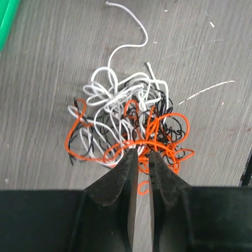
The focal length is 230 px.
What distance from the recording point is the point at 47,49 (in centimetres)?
22.2

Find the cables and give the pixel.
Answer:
(125,118)

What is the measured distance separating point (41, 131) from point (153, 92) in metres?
0.119

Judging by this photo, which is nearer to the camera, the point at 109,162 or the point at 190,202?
the point at 190,202

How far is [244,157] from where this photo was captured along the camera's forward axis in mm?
300

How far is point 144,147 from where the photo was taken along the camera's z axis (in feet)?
0.711

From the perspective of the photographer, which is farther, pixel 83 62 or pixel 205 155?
pixel 205 155

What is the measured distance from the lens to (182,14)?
24.2 centimetres

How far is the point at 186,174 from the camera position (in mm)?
285

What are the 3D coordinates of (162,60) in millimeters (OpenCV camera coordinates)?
(41, -72, 248)

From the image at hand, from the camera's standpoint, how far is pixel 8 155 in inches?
9.28

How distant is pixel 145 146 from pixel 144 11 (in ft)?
0.454

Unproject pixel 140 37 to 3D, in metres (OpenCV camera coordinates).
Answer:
(0.016, -0.093, 0.238)

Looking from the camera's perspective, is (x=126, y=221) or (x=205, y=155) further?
(x=205, y=155)

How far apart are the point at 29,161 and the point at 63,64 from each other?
105 millimetres

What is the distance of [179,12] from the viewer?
9.47 inches

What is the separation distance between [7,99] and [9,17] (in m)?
0.075

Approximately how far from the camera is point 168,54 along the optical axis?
248 mm
